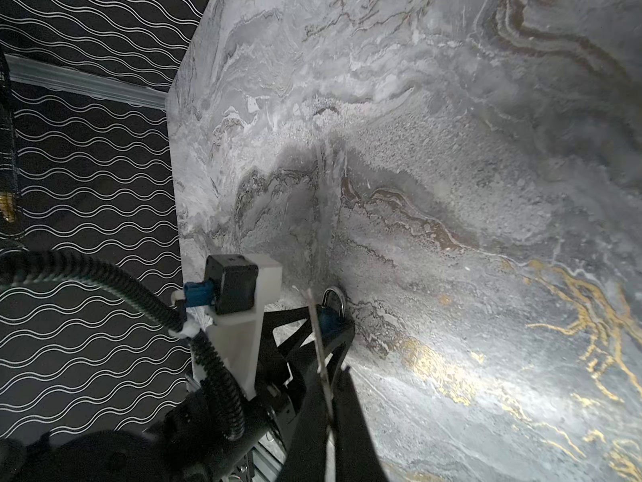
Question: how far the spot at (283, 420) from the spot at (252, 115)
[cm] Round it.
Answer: About 35 cm.

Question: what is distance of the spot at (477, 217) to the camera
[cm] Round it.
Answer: About 17 cm.

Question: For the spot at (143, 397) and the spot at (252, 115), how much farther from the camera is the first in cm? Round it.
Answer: About 33 cm.

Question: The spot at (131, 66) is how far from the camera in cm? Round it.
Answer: About 66 cm.

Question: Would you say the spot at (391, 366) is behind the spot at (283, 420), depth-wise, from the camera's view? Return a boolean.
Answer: True

